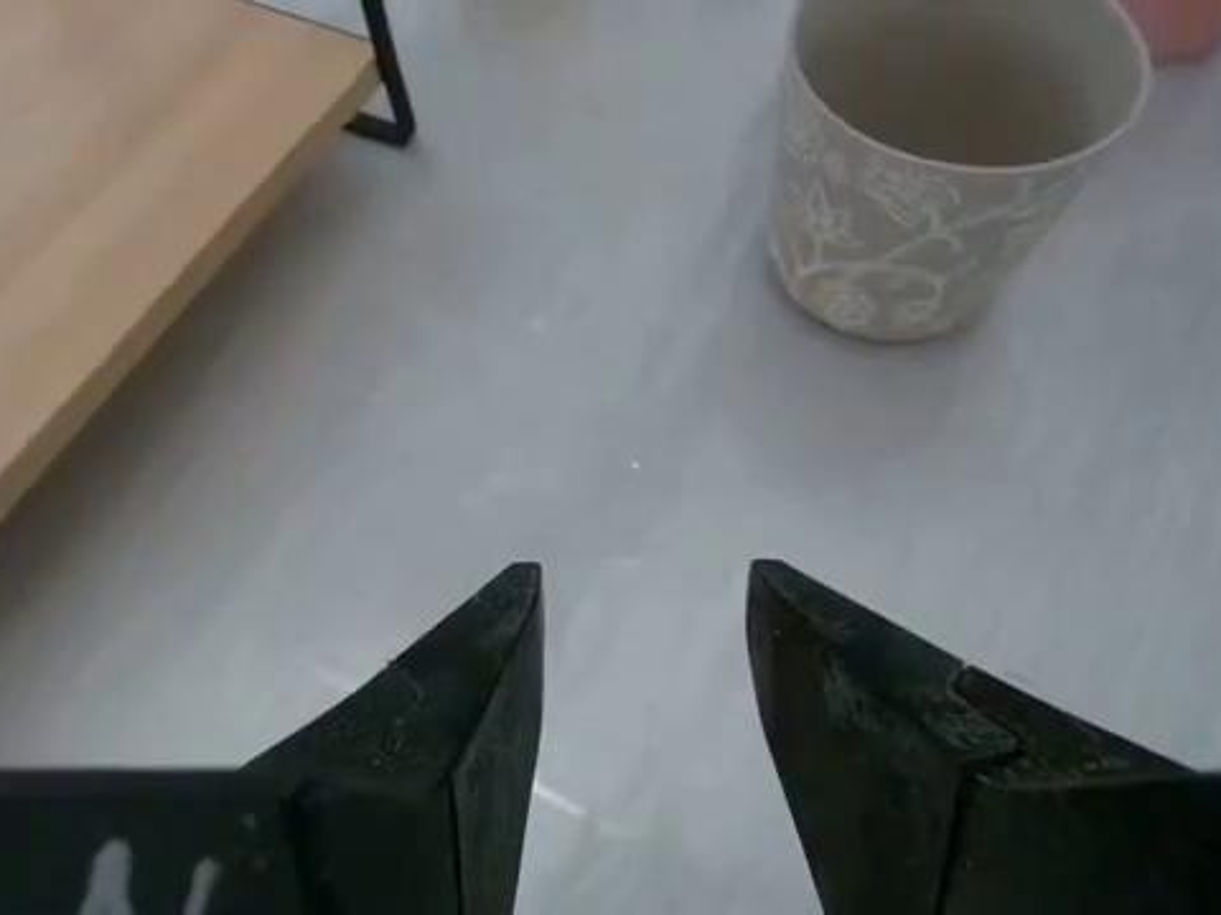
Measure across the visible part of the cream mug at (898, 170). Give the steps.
Actual size ≈ 8.7 cm
Endpoints: (777, 170), (1084, 170)
Apparent size = 1084 - 777 = 307 px
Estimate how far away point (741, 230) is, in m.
0.331
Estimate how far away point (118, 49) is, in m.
0.327
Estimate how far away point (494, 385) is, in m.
0.303
